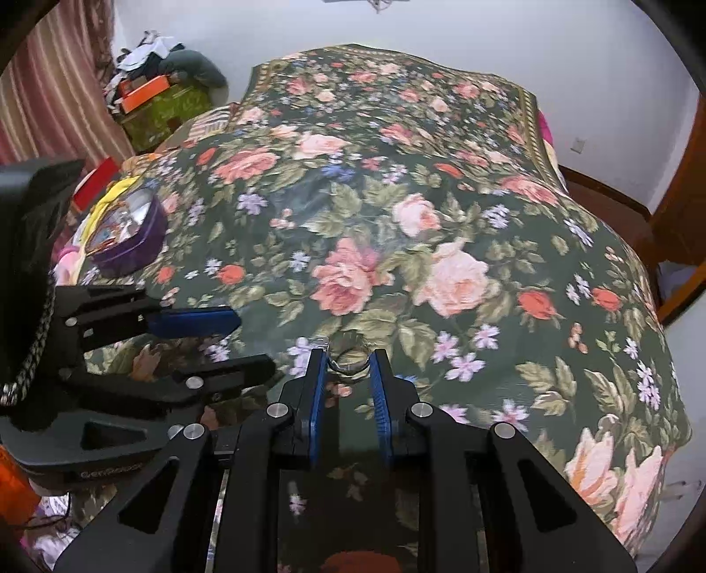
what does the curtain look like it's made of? it looks like fabric.
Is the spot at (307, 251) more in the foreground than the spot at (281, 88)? yes
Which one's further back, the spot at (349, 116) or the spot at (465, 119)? the spot at (465, 119)
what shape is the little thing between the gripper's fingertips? round, like a ring
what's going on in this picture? a black gripper is holding a small ring-shaped item over a big surface covered in dark floral fabric, with some clutter and a striped curtain off to the left.
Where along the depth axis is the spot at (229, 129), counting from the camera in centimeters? approximately 45.6 cm
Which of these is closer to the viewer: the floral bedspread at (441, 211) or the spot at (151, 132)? the floral bedspread at (441, 211)
